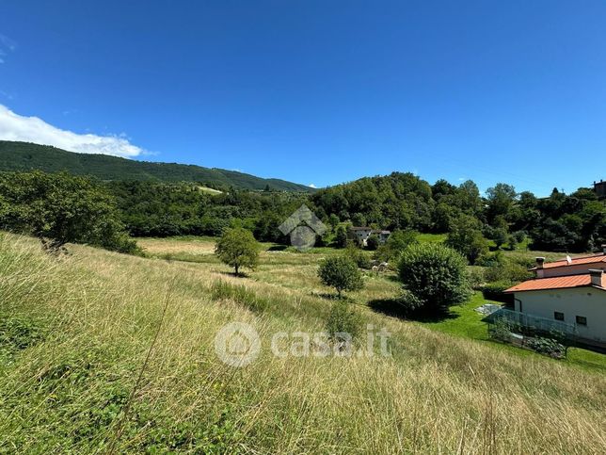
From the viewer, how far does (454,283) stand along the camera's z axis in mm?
22156

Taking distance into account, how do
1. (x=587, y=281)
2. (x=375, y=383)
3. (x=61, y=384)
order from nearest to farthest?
(x=61, y=384)
(x=375, y=383)
(x=587, y=281)

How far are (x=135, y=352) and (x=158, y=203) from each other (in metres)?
84.5

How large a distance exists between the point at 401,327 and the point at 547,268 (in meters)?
18.8

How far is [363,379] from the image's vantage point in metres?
3.09

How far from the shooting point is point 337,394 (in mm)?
2643

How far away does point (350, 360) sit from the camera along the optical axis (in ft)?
12.4

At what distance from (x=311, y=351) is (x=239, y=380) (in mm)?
1795

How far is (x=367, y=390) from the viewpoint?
9.40 ft

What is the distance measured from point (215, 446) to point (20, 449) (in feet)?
3.27

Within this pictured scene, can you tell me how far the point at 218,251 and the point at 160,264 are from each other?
1476 centimetres

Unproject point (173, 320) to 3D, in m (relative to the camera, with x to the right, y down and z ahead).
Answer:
(-1.59, 1.14, 3.38)

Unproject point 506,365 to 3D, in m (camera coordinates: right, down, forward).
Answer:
(6.84, 4.64, 9.23)

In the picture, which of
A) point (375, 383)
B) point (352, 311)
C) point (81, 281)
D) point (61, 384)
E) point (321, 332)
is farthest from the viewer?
point (352, 311)

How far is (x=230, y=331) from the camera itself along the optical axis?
3.67m

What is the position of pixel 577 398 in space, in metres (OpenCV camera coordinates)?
(6.90, 4.28, 6.91)

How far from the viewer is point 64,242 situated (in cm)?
1393

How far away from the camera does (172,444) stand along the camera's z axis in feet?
5.59

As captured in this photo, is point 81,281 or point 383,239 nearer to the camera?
point 81,281

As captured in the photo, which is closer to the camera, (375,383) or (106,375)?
(106,375)

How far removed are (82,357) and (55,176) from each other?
695 inches

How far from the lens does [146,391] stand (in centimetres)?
203

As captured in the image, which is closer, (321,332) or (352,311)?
(321,332)
